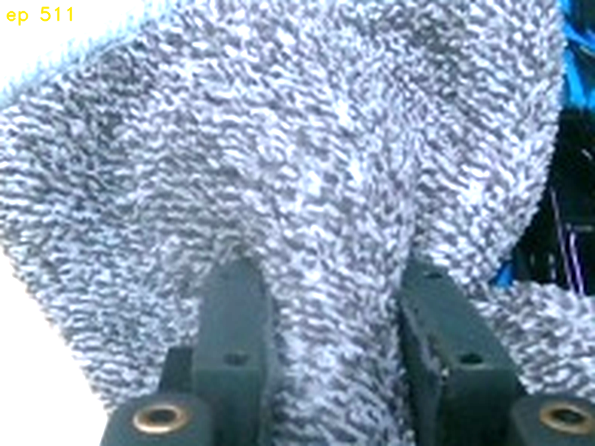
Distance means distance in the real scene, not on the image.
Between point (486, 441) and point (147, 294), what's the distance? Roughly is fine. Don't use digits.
Two inches
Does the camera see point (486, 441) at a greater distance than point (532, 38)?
No
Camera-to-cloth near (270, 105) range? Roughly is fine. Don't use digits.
Four inches
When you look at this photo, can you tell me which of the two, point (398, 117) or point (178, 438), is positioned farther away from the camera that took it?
Point (398, 117)
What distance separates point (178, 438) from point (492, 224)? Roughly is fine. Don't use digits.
Two inches
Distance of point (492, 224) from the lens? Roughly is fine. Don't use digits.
Four inches
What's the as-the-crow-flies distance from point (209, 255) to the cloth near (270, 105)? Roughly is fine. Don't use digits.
One inch
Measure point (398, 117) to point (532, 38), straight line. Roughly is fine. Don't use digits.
One inch
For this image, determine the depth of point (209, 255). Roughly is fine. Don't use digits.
Four inches
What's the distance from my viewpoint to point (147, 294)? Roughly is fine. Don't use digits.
Four inches
